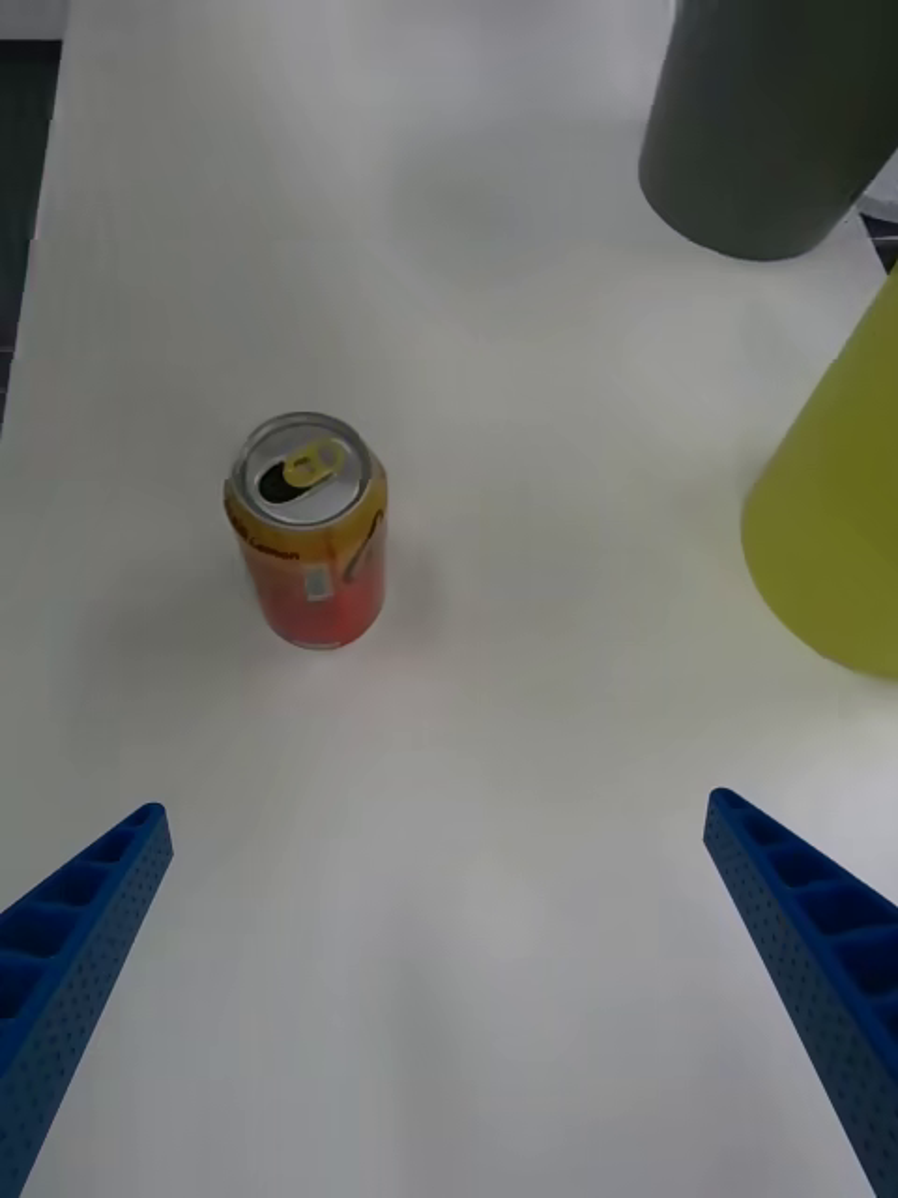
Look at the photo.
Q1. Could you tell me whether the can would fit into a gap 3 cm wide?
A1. No

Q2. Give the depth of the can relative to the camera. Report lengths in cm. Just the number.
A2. 27.5

